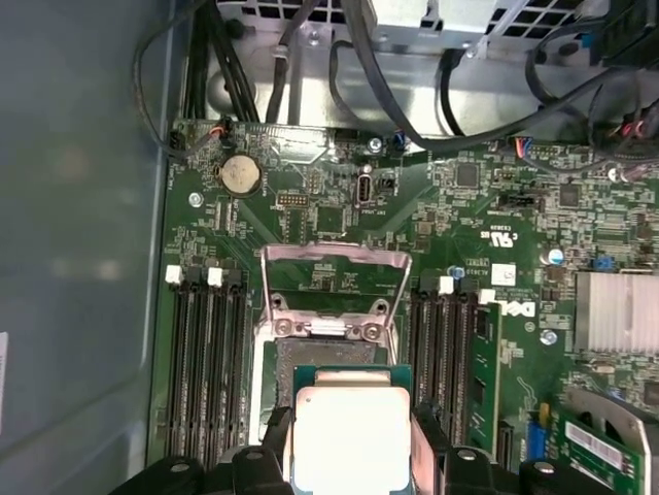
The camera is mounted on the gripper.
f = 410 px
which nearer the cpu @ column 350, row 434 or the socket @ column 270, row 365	The cpu
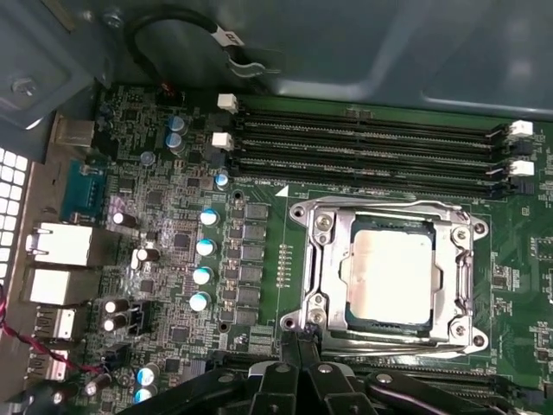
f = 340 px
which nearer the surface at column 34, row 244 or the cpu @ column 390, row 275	The surface at column 34, row 244
